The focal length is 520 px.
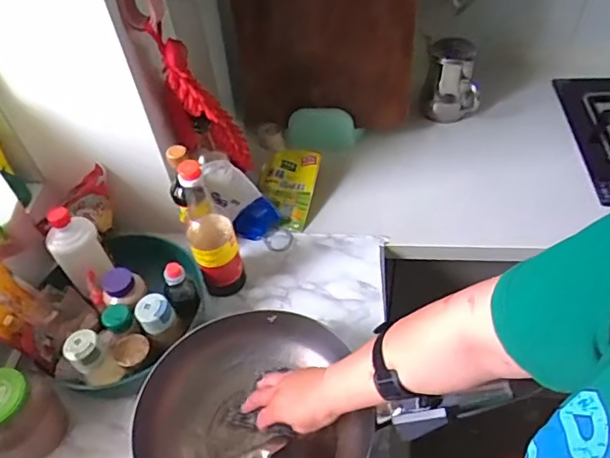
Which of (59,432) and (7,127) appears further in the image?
(7,127)

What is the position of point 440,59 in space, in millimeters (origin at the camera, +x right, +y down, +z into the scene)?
(290, -362, 1121)

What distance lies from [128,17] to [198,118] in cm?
19.5

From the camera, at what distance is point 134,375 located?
2.494 feet

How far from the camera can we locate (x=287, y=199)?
105.7 centimetres

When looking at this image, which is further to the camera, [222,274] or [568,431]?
[222,274]

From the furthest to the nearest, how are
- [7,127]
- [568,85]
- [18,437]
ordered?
[568,85] > [7,127] > [18,437]

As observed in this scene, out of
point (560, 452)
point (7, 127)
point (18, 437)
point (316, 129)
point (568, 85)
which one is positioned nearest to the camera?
point (560, 452)

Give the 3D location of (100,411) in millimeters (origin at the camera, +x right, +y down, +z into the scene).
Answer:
(-310, 277, 793)

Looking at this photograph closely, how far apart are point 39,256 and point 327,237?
0.503 meters

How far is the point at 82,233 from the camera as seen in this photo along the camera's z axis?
2.672 ft

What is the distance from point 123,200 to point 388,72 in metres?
0.668

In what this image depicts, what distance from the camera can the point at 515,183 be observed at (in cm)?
106.5

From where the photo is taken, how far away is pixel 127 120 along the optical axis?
0.889 metres

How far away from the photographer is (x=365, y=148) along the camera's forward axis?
1.204 meters

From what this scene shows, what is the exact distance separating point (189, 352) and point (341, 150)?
61.9cm

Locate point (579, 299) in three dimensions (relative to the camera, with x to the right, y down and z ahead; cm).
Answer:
(21.1, 5.4, 40.3)

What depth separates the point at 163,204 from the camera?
100.3 cm

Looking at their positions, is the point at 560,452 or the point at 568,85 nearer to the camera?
the point at 560,452

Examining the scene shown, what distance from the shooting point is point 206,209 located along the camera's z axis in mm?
844

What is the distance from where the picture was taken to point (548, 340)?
0.424 meters

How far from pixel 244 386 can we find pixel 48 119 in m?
0.541

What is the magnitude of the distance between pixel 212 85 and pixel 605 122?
0.864 meters
